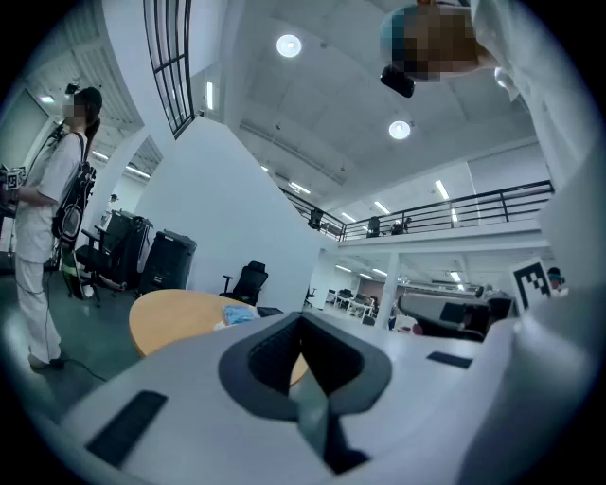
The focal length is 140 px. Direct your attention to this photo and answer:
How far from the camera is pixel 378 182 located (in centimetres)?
444.6

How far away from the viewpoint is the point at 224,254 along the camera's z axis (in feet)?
7.43

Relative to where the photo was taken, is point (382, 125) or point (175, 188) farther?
point (382, 125)

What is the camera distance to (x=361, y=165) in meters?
4.86

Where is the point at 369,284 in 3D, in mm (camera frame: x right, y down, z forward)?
(3785, 2355, 7461)

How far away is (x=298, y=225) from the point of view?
116.81 inches

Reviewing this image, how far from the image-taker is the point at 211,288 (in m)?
2.11

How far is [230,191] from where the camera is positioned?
234.7cm

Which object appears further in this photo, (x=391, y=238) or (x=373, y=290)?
(x=373, y=290)

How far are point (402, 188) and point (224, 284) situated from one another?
6.40 meters

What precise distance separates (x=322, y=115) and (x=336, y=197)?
11.495 ft

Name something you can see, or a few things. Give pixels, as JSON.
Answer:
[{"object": "table", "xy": [174, 313]}]

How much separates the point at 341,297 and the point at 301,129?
7571 mm

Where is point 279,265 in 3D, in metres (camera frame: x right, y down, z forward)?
(-0.441, 0.440, 2.716)

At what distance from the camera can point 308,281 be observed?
2988 millimetres

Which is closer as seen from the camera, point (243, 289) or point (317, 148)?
point (243, 289)

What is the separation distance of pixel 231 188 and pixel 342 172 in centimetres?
476.8

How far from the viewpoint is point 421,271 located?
415.2 centimetres
